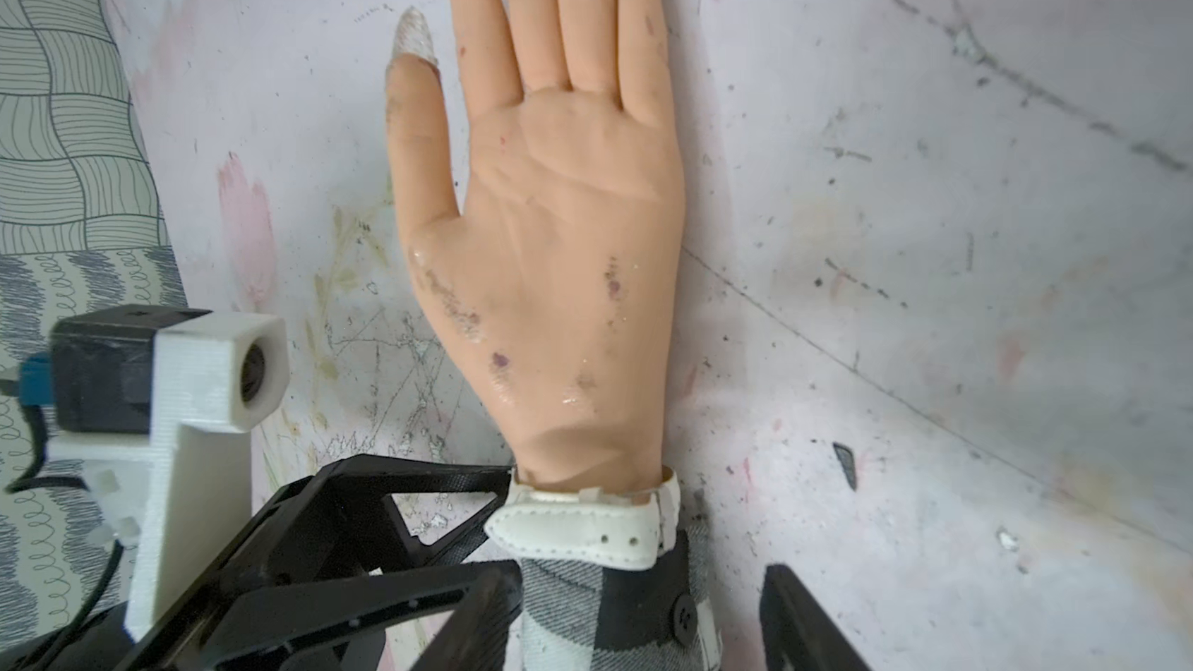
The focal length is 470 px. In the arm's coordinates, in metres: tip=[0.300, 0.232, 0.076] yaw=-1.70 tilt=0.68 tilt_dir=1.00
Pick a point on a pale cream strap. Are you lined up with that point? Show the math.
Pale cream strap: at (594, 526)
Going straight down, the gripper lands at: (753, 470)
Error right in the picture: about -0.026 m
Error up in the picture: about -0.005 m
Picture right, in the arm's axes = (cos(yaw), sin(yaw)) = (cos(-1.70), sin(-1.70)) = (-0.129, -0.992)
Picture up, in the arm's axes = (-sin(yaw), cos(yaw)) = (0.992, -0.129)
Move = error right * picture right + error up * picture up = -0.026 * (-0.129, -0.992) + (-0.005) * (0.992, -0.129) = (-0.002, 0.026) m
New position = tip + move = (0.300, 0.232) + (-0.002, 0.026) = (0.298, 0.258) m
Length of the move = sqrt((-0.002)^2 + 0.026^2) = 0.026 m
Lined up (within 0.02 m)? 0.026 >= 0.02, so no
